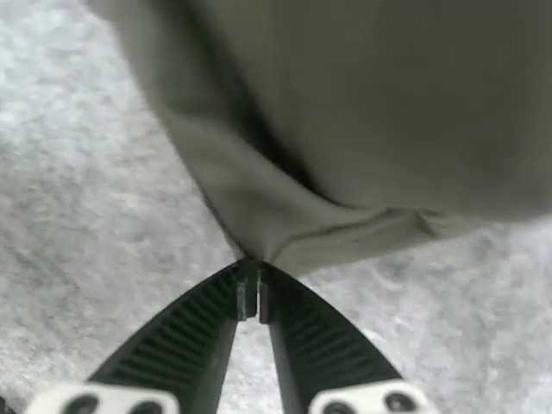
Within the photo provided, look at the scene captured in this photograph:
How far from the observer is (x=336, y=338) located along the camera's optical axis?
96 mm

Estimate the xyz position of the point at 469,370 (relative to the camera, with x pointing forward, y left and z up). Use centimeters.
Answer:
(17.1, -8.1, -7.1)

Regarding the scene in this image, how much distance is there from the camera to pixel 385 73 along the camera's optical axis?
0.337 feet

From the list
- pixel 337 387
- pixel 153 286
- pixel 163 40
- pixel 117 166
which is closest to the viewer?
pixel 337 387

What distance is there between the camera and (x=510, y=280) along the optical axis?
144mm

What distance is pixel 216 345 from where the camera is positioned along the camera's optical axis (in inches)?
3.73

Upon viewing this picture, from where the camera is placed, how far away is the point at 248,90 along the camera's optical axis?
109mm

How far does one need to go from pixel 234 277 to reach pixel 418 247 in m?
0.064

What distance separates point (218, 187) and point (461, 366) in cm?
13.2

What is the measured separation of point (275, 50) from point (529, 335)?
149 mm

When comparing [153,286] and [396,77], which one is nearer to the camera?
[396,77]

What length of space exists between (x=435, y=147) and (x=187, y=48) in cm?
7.4

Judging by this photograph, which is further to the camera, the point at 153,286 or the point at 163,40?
the point at 153,286

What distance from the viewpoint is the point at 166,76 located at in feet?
0.349

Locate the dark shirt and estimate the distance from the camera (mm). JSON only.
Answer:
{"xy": [362, 112], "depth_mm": 109}

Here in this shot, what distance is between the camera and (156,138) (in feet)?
0.400

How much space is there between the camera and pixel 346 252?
13.4cm

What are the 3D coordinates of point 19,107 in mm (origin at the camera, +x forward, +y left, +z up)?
(119, 81, 31)
